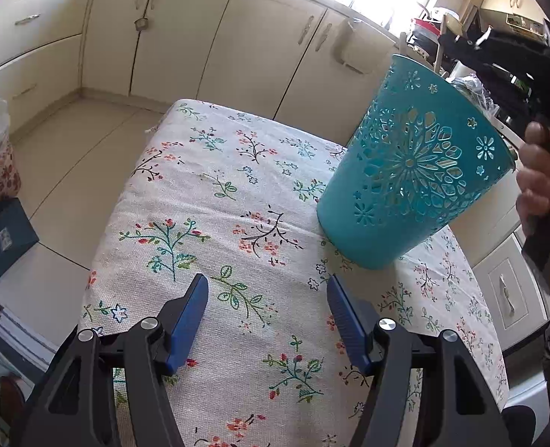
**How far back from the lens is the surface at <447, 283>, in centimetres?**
Estimated at 24.3 cm.

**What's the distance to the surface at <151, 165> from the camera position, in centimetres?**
Around 16.5 cm.

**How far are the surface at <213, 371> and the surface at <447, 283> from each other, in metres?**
0.303 m or so.

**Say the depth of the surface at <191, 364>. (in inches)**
I'd say 3.8 in.

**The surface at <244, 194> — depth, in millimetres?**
Around 191 mm.

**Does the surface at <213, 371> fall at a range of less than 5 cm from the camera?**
no

